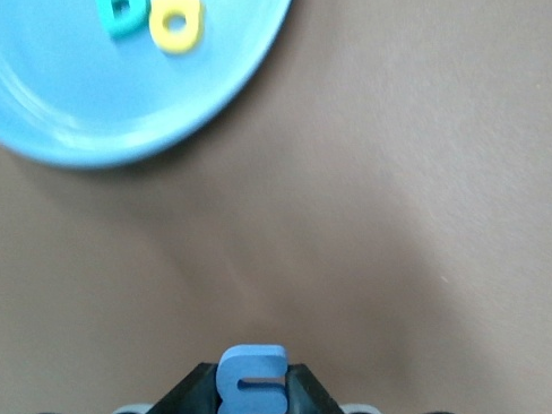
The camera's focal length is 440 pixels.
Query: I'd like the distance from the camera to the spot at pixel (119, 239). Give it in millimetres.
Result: I'd estimate 222 mm.
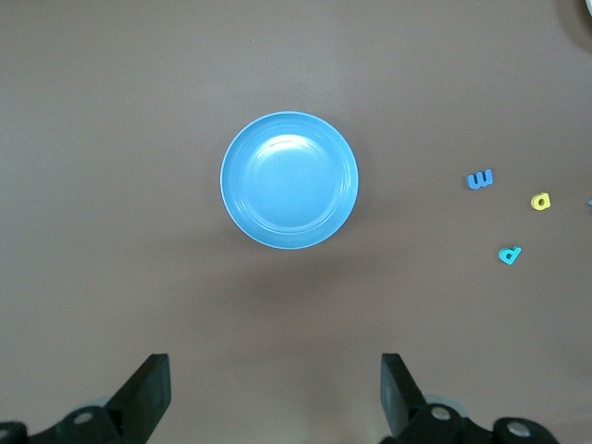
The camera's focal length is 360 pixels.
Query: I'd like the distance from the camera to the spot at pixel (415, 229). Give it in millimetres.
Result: I'd estimate 562 mm.
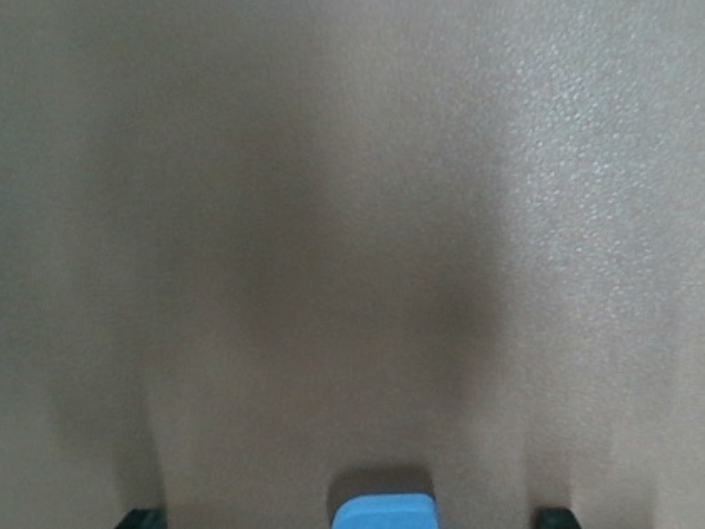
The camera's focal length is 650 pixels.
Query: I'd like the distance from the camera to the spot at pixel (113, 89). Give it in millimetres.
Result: I'd estimate 140 mm.
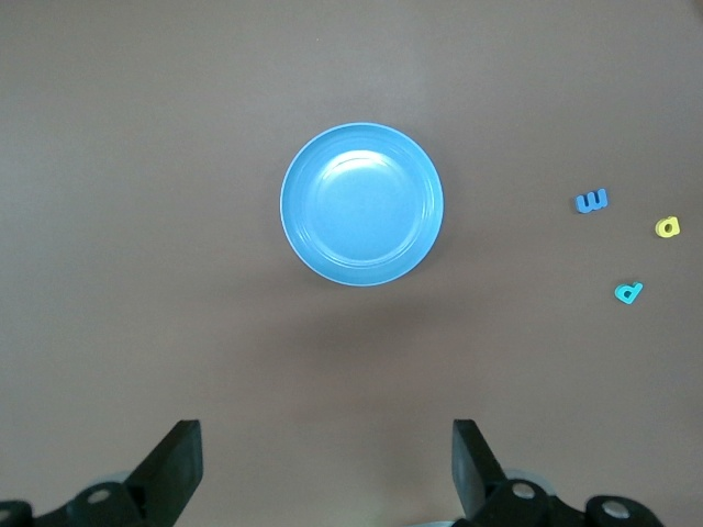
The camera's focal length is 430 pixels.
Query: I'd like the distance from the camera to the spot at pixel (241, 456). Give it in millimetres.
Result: I'd estimate 621 mm.
